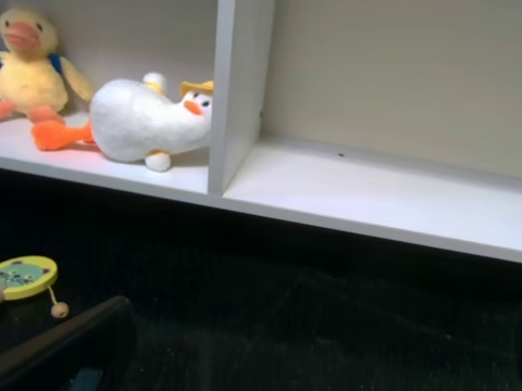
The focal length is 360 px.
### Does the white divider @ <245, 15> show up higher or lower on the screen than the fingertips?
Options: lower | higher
higher

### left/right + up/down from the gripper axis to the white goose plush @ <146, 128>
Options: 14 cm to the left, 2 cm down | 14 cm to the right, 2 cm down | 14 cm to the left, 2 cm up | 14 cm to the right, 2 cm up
14 cm to the left, 2 cm down

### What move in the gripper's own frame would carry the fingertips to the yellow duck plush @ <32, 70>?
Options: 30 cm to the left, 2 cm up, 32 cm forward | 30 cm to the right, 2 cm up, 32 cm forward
30 cm to the left, 2 cm up, 32 cm forward

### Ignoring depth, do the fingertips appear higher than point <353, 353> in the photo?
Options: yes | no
yes

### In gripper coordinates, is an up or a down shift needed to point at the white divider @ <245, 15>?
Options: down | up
up

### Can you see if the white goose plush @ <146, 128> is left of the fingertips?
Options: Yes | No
Yes

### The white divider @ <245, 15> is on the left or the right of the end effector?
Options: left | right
left

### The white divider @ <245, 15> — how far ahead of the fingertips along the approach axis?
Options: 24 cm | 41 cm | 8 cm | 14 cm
24 cm

